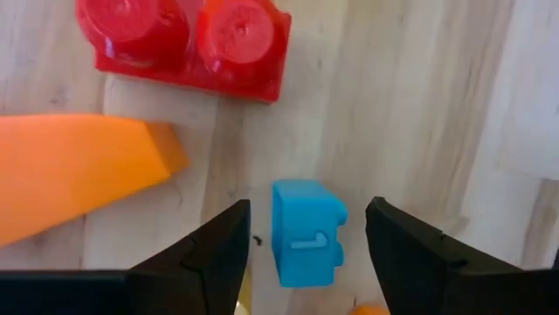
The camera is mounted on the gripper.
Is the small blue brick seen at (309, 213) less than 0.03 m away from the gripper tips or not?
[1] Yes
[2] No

[1]

